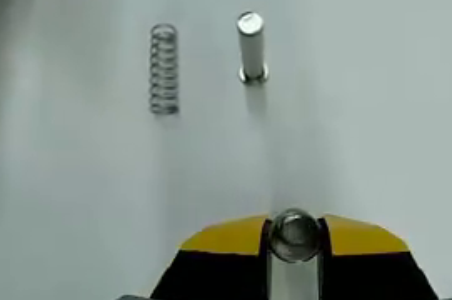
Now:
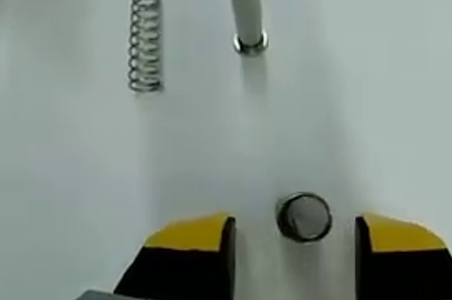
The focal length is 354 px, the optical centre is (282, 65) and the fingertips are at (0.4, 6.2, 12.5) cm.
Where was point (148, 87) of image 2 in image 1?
[166, 111]
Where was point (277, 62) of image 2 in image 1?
[276, 90]
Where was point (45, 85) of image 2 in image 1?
[71, 105]
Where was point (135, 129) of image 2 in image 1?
[154, 147]
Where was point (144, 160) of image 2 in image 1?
[162, 175]
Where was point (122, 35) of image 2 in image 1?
[143, 65]
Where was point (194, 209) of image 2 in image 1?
[218, 215]
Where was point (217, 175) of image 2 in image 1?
[225, 189]
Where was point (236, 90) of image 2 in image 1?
[241, 115]
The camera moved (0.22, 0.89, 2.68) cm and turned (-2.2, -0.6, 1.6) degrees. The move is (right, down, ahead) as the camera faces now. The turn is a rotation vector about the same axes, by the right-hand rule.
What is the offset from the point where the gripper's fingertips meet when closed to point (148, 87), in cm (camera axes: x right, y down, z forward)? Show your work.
In image 1: (166, 111)
Lens distortion: small
Without the rotation = (166, 111) rotated by (2.2, 0.6, -1.6) degrees = (172, 100)
Shift in x = 172 - 148 = 24 px
Pixels from centre = 172 - 282 = -110 px
Depth = (focal length · move right - pixels from centre · move ahead) / shift = (354 · 0.22 - (-110) · 2.68) / 24 = (77.88 - (-294.8)) / 24 = 372.68 / 24 = 15.5 cm
Right of the camera ≈ -6.2 cm
Down from the camera ≈ 1.0 cm
Offset = (right, down, depth) - fingertips = (-6.2, 1.0, 15.5) - (0.4, 6.2, 12.5) = (-6.6, -5.2, 3.0) cm
Is that point where the fingertips would close? no
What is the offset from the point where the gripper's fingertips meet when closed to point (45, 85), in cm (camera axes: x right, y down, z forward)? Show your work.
In image 1: (71, 105)
Lens distortion: too large to triangulate
Depth by eye ≈ 15.8 cm
Right of the camera ≈ -12.6 cm
Down from the camera ≈ 1.1 cm
Offset = (right, down, depth) - fingertips = (-12.6, 1.1, 15.8) - (0.4, 6.2, 12.5) = (-13.0, -5.1, 3.3) cm
Is that point where the fingertips would close? no
